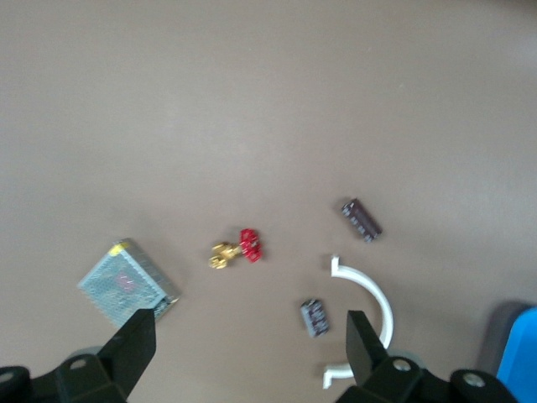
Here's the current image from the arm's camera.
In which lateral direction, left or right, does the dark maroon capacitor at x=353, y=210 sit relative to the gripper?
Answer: right
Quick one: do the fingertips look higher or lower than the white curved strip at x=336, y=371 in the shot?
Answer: higher
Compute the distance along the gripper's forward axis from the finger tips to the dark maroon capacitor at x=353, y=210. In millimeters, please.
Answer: 298
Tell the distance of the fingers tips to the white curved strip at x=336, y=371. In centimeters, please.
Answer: 38.3
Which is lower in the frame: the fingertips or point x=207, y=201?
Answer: the fingertips
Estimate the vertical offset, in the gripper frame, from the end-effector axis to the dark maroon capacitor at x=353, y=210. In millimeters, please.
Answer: up by 29
